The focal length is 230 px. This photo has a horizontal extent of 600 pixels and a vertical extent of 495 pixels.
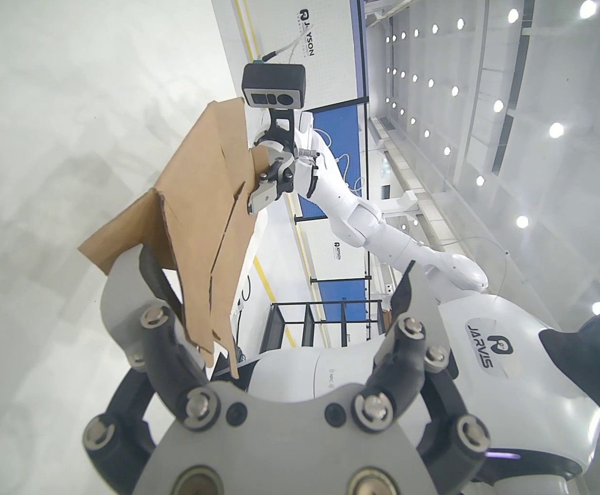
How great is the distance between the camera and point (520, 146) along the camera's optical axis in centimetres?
359.4

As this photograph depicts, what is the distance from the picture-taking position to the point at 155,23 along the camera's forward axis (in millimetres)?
303

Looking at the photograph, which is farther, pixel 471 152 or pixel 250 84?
pixel 471 152

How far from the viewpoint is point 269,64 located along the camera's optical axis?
0.777 feet

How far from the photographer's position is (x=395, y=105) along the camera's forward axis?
6504 mm

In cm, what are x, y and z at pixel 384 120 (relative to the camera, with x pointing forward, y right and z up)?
(681.4, 246.6, 372.1)

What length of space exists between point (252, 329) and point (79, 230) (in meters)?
1.834

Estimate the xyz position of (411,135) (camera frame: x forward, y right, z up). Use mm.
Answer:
(6341, 3024, 3049)

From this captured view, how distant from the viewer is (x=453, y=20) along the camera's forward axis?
4259mm

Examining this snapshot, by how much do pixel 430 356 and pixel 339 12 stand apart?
3079 millimetres

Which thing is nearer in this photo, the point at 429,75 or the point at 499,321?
the point at 499,321

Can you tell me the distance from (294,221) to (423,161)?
177.05 inches

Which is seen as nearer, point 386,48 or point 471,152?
point 471,152

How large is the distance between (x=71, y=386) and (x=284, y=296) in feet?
8.494

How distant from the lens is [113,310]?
0.249 feet

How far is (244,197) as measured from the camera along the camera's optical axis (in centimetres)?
22.5

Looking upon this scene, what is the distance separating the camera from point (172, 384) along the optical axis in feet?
0.206
